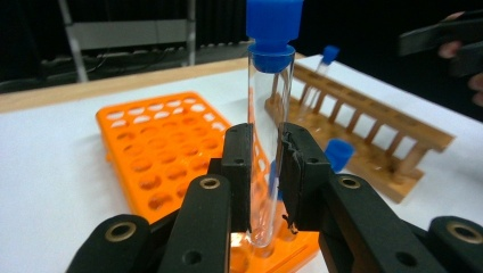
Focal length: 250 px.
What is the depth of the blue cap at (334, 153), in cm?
14.6
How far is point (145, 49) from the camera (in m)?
2.182
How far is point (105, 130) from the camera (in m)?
0.246
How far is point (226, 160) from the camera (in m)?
0.079
